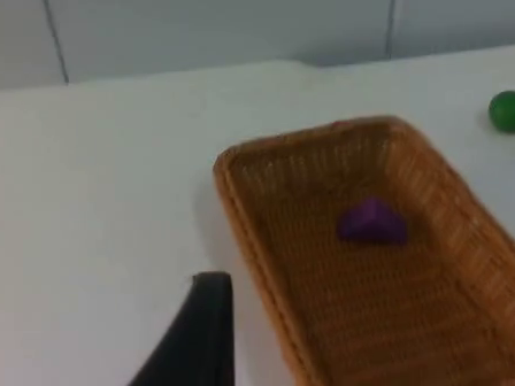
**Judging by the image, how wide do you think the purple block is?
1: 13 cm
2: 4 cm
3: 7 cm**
2

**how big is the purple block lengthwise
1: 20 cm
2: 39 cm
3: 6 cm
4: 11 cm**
3

